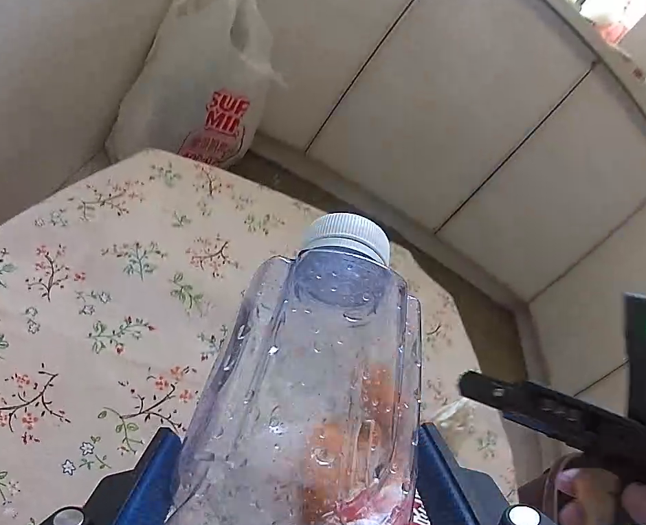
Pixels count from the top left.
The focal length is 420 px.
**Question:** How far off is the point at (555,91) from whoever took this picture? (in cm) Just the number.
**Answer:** 81.5

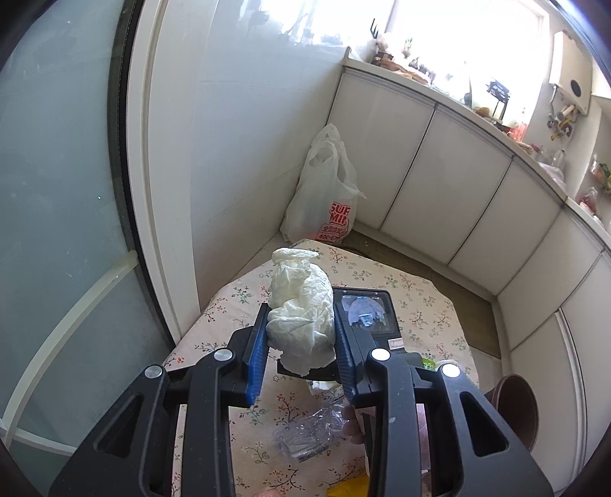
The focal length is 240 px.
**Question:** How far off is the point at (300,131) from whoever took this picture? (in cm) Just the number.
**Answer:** 71.4

